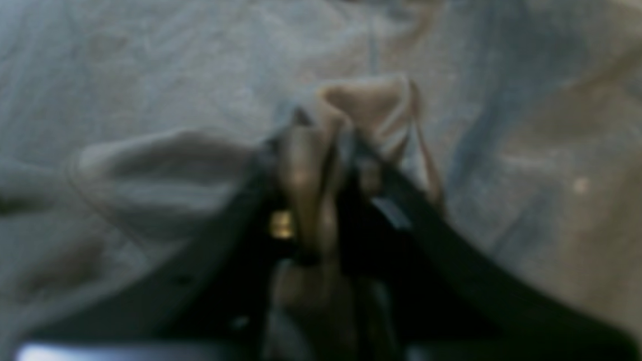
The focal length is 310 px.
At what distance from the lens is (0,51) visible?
202 millimetres

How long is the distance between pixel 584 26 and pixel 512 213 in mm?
75

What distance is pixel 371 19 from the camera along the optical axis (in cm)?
13.2

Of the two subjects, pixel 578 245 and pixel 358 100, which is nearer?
pixel 578 245

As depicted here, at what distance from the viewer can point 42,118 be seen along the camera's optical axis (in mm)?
176

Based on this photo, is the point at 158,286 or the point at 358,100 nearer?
the point at 158,286

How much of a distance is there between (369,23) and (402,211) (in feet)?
0.309

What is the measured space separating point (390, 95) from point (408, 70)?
0.89 inches

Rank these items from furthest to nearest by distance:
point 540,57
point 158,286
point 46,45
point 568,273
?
point 46,45 → point 540,57 → point 568,273 → point 158,286

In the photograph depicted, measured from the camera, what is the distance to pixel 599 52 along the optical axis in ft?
0.318

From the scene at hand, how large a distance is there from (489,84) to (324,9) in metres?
0.081

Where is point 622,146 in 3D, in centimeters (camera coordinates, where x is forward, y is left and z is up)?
(8.7, -9.0, 1.0)

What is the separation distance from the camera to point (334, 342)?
103mm

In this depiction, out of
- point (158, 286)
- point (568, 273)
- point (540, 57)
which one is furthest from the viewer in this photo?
point (540, 57)

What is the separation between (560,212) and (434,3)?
0.314 ft

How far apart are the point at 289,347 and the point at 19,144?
0.628ft

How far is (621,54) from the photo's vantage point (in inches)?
3.68

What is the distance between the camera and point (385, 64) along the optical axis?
0.127 meters

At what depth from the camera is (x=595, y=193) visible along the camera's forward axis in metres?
0.085

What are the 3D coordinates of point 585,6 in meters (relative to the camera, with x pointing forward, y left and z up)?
(0.104, -0.095, 0.062)

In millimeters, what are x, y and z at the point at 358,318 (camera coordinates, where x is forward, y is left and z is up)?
(102, -12, -46)

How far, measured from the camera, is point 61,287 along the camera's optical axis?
0.132 meters
